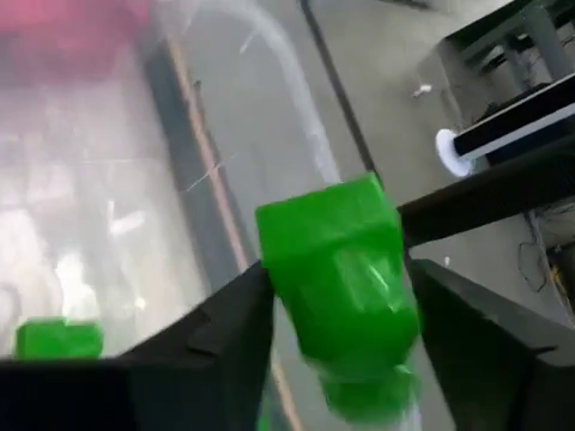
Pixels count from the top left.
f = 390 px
Q: how far between the spot at x=42, y=271 and the green block at x=336, y=287
(in centimeters) Round it. Just the number.
A: 23
Q: Determine whether the spot at x=563, y=299 or the green block at x=336, y=287 is closer to the camera.
A: green block at x=336, y=287
Q: Compute the depth of the spot at x=367, y=279 in camera coordinates. (in centimeters) Round it. Just the number.
A: 9
Q: How far is the spot at x=350, y=328 from me, looking through this camera, in centimeters? Round it. Just the number.
A: 9
Q: Of the spot at x=144, y=382 and the spot at x=332, y=315, which sits deeper in the scene?
A: spot at x=332, y=315
Q: How far off is the spot at x=350, y=328 from the spot at x=174, y=70, in centimeters? Round it. Just the number.
A: 31
Q: Tell me the distance between the spot at x=367, y=279 and the spot at x=563, y=299. (in centimeters) Round it. Just the number.
A: 293
Q: Please tell me the depth of the spot at x=174, y=70 as seen from the camera. (in centimeters) Round it. Just the number.
A: 33
